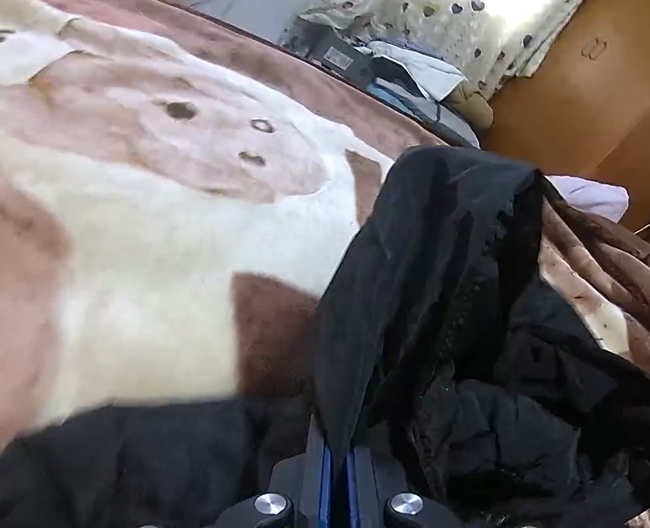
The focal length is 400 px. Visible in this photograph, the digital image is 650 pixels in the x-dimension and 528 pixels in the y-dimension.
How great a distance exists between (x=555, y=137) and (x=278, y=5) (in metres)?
1.150

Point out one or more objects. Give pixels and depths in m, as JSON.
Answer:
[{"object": "black padded jacket", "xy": [448, 283], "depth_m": 0.130}]

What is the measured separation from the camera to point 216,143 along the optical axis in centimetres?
42.0

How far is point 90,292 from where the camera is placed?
0.224m

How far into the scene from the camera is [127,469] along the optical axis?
14.1 cm

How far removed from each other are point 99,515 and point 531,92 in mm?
1673

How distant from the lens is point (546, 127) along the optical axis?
3.821ft

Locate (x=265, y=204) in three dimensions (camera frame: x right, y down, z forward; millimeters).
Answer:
(-58, -59, 386)

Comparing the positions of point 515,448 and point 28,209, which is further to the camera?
point 28,209

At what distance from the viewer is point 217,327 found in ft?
0.845

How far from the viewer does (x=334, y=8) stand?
1285mm

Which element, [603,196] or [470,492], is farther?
[603,196]

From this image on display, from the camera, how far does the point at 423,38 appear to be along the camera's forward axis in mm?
1436

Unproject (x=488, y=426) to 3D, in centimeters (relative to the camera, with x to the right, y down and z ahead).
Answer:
(8.1, 7.9, 17.2)

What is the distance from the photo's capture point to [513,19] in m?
1.274

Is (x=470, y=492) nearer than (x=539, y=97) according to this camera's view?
Yes

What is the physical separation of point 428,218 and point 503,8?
66.60 inches

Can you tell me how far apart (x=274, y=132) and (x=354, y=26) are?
1153mm
